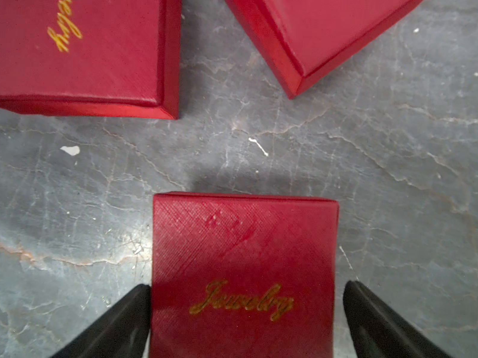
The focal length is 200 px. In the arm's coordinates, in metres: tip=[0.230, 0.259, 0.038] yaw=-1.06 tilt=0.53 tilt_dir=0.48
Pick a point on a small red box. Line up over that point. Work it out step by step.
Small red box: at (244, 235)
Spot straight below the gripper: (250, 292)
Gap right in the picture ~ -0.002 m
Gap up in the picture ~ 0.027 m
Picture right, in the arm's axes = (cos(yaw), sin(yaw)) = (cos(-1.06), sin(-1.06)) = (0.489, -0.872)
Picture up, in the arm's axes = (-sin(yaw), cos(yaw)) = (0.872, 0.489)
Move = gap right * picture right + gap up * picture up = -0.002 * (0.489, -0.872) + 0.027 * (0.872, 0.489) = (0.023, 0.015) m
Goal = tip + move = (0.230, 0.259) + (0.023, 0.015) = (0.253, 0.274) m
Length of the move = sqrt(0.023**2 + 0.015**2) = 0.027 m
Lined up to begin with (within 0.02 m)? 0.027 >= 0.02, so no
